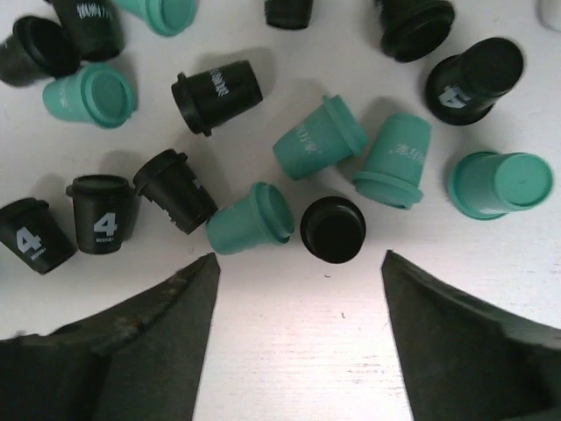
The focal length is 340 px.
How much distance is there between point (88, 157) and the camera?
0.733ft

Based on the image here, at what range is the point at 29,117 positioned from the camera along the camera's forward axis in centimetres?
22.9

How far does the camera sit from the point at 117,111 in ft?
0.665

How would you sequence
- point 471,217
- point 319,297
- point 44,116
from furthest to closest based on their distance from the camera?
1. point 44,116
2. point 319,297
3. point 471,217

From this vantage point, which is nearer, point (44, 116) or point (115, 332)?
point (115, 332)

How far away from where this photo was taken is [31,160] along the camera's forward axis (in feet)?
0.758

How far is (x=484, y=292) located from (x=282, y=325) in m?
0.116

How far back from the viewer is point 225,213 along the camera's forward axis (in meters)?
0.184

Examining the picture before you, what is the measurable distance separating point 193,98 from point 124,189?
0.070 meters

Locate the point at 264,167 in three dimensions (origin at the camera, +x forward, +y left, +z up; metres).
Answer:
(0.204, 0.010, 0.027)

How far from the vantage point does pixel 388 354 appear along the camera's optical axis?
0.200 meters

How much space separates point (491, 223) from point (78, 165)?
25.5 cm

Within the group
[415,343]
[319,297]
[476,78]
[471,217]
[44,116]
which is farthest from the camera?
[44,116]

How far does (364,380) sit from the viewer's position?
0.203 m

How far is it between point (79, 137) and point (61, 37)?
59 mm

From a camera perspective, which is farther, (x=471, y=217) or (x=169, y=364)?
(x=471, y=217)

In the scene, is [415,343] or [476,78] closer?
[415,343]

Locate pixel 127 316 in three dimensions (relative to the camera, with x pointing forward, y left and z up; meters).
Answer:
(0.083, 0.038, -0.025)

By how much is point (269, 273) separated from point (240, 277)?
0.73 inches

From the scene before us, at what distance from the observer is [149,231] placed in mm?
220

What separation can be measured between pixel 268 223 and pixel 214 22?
127mm

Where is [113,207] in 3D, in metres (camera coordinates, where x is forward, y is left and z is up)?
(0.198, 0.097, 0.003)

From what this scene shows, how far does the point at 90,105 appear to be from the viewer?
18.8 centimetres
